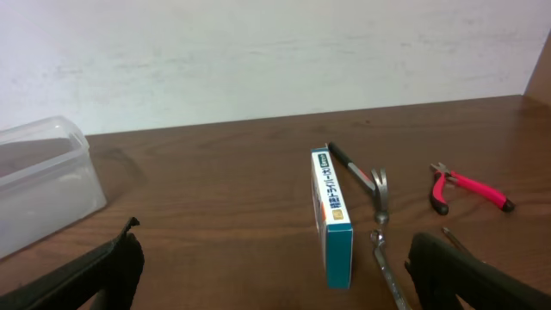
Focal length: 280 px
viewer distance to the point at (368,214): 0.338 meters
additional distance the point at (331,139) beyond the point at (150,213): 0.132 meters
camera range to the point at (244,280): 0.277 meters
measured distance the point at (150,213) to the point at (331,139): 0.320 meters
